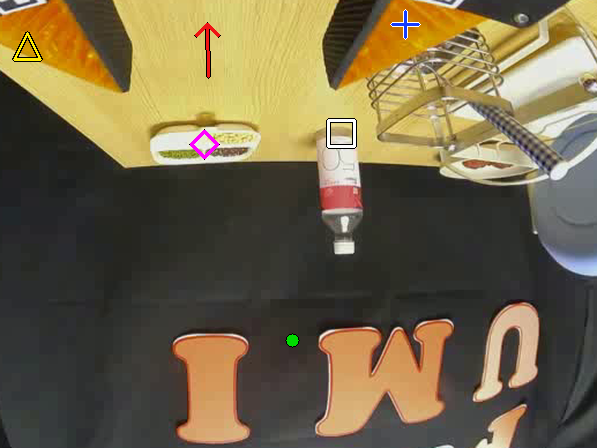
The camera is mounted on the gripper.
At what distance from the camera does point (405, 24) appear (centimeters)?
10 cm
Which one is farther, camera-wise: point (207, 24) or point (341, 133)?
Point (341, 133)
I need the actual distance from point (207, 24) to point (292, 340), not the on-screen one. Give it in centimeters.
68 cm
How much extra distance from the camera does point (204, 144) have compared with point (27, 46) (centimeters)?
41 cm
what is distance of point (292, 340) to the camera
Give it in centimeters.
74 cm
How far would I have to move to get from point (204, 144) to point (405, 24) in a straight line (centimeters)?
43 cm
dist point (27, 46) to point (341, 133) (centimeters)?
45 cm
